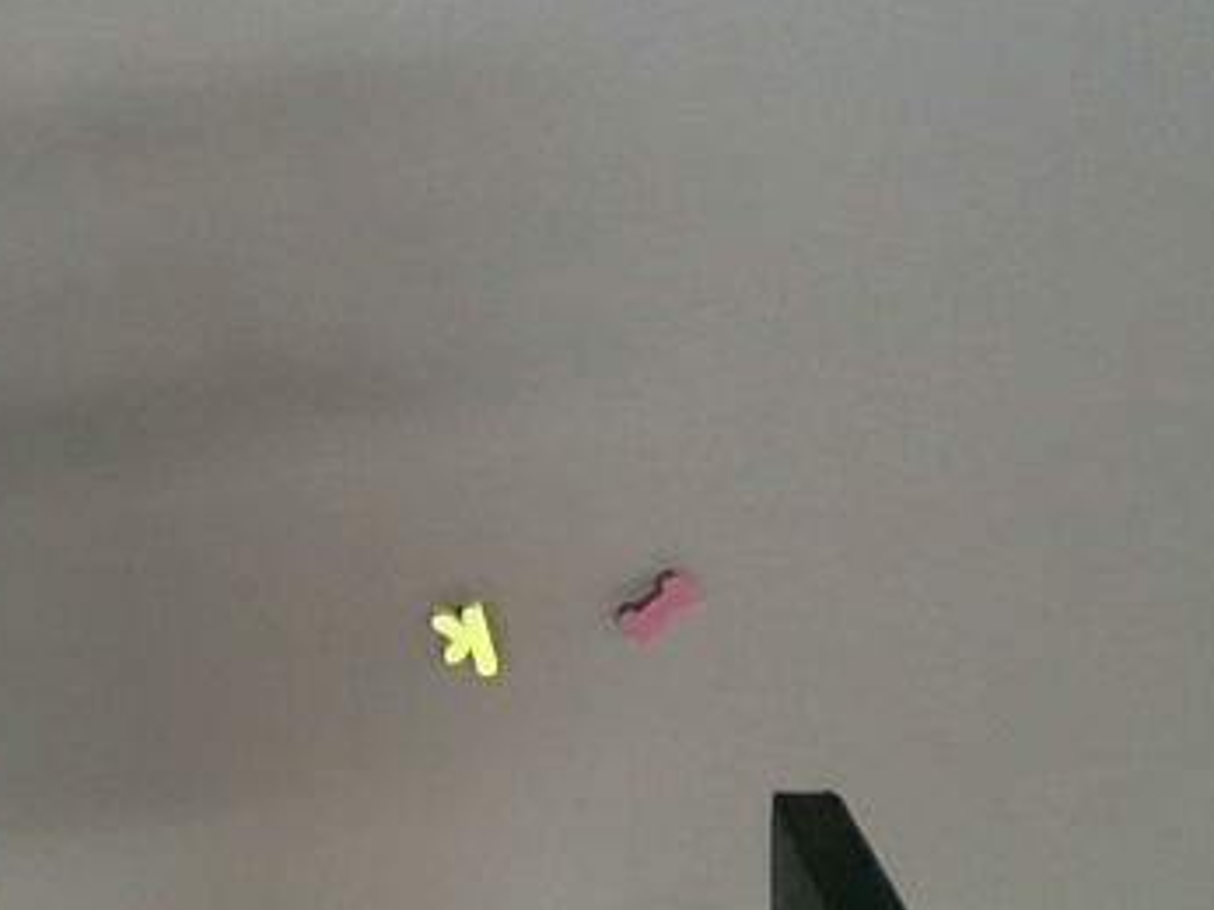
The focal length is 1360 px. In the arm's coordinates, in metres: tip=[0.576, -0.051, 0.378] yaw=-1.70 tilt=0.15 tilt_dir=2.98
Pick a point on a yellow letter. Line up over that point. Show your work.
Yellow letter: pixel (456, 631)
Spot straight below the gripper: (428, 228)
Gap right in the picture ~ 0.009 m
Gap up in the picture ~ -0.173 m
Picture right, in the arm's axes = (cos(yaw), sin(yaw)) = (cos(-1.70), sin(-1.70)) = (-0.129, -0.992)
Picture up, in the arm's axes = (-sin(yaw), cos(yaw)) = (0.992, -0.129)
Move = gap right * picture right + gap up * picture up = 0.009 * (-0.129, -0.992) + (-0.173) * (0.992, -0.129) = (-0.173, 0.013) m
New position = tip + move = (0.576, -0.051) + (-0.173, 0.013) = (0.403, -0.038) m
Distance to move = sqrt((-0.173)**2 + 0.013**2) = 0.173 m
Lined up already (within 0.02 m)? 0.173 >= 0.02, so no
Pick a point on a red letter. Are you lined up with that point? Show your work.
Red letter: pixel (655, 603)
Spot straight below the gripper: (428, 228)
Gap right in the picture ~ 0.094 m
Gap up in the picture ~ -0.162 m
Picture right, in the arm's axes = (cos(yaw), sin(yaw)) = (cos(-1.70), sin(-1.70)) = (-0.129, -0.992)
Picture up, in the arm's axes = (-sin(yaw), cos(yaw)) = (0.992, -0.129)
Move = gap right * picture right + gap up * picture up = 0.094 * (-0.129, -0.992) + (-0.162) * (0.992, -0.129) = (-0.173, -0.072) m
New position = tip + move = (0.576, -0.051) + (-0.173, -0.072) = (0.403, -0.123) m
Distance to move = sqrt((-0.173)**2 + (-0.072)**2) = 0.187 m
Lined up (within 0.02 m)? 0.187 >= 0.02, so no
